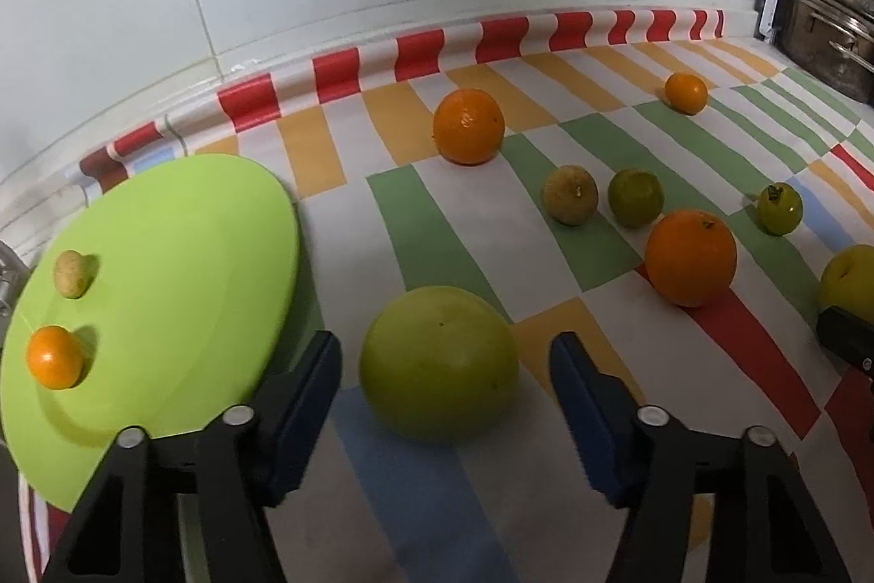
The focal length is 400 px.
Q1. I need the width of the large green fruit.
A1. 4.5cm

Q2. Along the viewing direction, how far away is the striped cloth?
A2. 19.8cm

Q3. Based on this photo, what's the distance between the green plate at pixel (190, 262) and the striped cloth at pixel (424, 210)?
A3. 12.7cm

